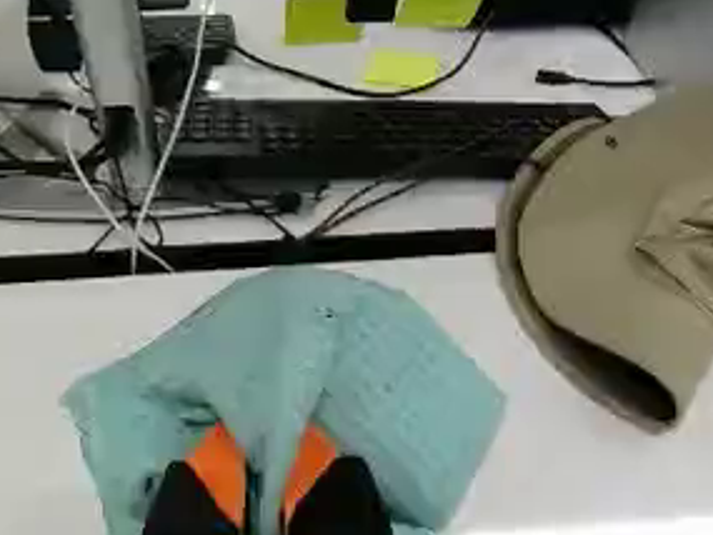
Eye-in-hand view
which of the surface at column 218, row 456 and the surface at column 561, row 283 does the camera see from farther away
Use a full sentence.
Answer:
Given the surface at column 218, row 456 and the surface at column 561, row 283, the farther one from the lens is the surface at column 561, row 283.
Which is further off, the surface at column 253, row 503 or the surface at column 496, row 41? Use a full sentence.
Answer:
As for the surface at column 253, row 503 and the surface at column 496, row 41, the farther away is the surface at column 496, row 41.
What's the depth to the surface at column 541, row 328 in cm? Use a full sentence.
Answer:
The surface at column 541, row 328 sits 45.1 cm from the camera.
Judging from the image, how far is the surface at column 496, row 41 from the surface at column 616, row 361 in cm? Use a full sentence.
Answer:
The surface at column 496, row 41 and the surface at column 616, row 361 sit about 51.1 cm from each other.
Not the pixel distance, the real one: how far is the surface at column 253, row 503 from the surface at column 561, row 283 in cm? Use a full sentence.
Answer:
Measured in 3D, the distance from the surface at column 253, row 503 to the surface at column 561, row 283 is 38.5 cm.
